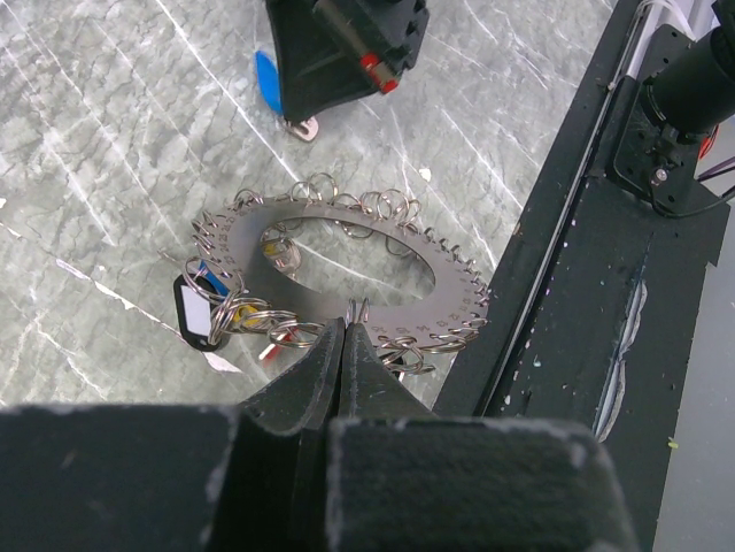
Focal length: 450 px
Input: is the surface at column 625, row 58 further away than 23 cm from cam
(yes/no)
Output: yes
Input: What depth does the camera see the surface at column 194, row 138 at?
Output: 26.9 cm or so.
Input: So is the surface at column 635, row 347 further from the camera than 60 cm, would you say? (yes/no)
Output: no
Input: Report the point-to-point distance between the surface at column 625, row 58 and the surface at column 626, row 173.
Output: 14.0 cm
Input: what depth is the surface at column 606, row 74 at
Output: Approximately 39.3 cm.
Input: Which is at less depth: the surface at column 626, row 173 or the surface at column 257, row 319?
Output: That would be the surface at column 257, row 319.
Input: Along the viewing direction, how far away is the surface at column 725, row 237?
Output: Around 35.8 cm.
